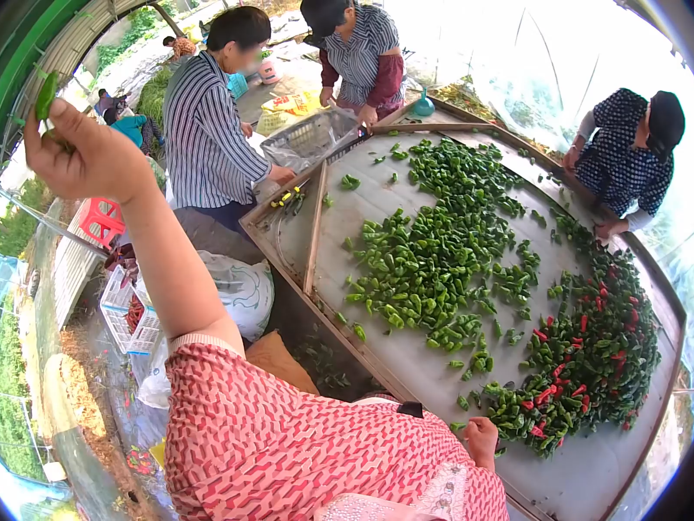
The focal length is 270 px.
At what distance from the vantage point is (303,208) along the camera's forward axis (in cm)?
97.2

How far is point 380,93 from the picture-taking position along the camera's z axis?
1.02 meters

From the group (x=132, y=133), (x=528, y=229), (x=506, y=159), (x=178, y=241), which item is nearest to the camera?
(x=178, y=241)

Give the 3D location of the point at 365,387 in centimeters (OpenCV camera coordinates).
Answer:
(10.5, 68.0, 131.8)

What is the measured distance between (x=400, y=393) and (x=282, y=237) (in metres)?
0.66

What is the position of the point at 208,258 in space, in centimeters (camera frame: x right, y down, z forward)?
(-69.6, -0.9, 121.3)

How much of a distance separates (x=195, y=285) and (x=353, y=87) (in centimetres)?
127.6

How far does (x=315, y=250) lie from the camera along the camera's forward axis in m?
0.88

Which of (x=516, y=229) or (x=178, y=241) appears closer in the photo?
(x=178, y=241)

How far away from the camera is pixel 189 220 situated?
6.257ft

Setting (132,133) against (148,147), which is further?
(148,147)

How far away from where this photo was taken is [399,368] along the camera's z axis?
664 mm

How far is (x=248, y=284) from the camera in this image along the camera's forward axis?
125.5cm

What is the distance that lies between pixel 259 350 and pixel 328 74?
146.7cm

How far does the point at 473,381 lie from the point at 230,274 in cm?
111.2

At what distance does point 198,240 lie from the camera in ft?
5.74

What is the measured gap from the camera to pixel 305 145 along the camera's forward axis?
135.7 cm

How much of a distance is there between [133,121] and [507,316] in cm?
327.6

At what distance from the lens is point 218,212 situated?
3.588 ft

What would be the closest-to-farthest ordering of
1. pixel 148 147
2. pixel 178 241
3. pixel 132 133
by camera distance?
pixel 178 241 < pixel 132 133 < pixel 148 147

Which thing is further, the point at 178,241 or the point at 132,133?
the point at 132,133

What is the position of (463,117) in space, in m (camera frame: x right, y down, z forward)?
(0.625, -0.747, 1.159)

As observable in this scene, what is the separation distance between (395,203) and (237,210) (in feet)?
2.27
